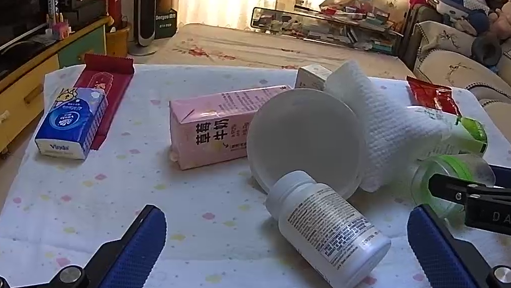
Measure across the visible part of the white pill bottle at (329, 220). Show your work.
True size ≈ 4.5 cm
Endpoints: (298, 252), (348, 202)
Apparent size = √((348 - 298)² + (252 - 202)²) = 71 px
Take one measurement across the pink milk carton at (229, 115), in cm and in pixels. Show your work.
True size ≈ 5.9 cm
Endpoints: (226, 92), (237, 159)
Apparent size = √((237 - 226)² + (159 - 92)²) = 68 px
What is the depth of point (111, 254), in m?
0.077
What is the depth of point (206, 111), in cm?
24.9
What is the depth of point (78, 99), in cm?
25.2
